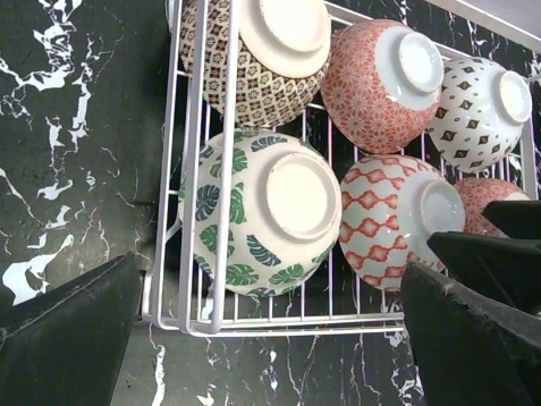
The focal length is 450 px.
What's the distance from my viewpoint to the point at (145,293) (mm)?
313
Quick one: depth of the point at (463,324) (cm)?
9.8
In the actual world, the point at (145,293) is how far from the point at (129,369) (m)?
0.052
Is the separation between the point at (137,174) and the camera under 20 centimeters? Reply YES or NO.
NO
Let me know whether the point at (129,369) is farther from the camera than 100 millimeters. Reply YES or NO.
YES
